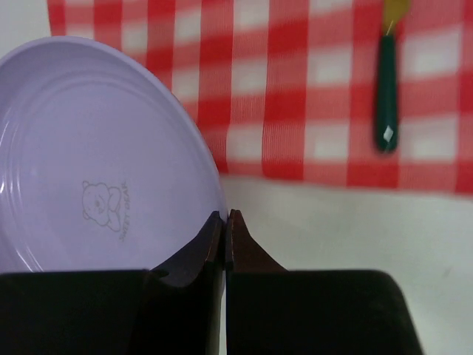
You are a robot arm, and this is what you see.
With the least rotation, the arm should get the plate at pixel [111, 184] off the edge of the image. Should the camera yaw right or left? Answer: right
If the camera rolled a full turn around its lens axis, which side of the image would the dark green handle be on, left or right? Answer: right
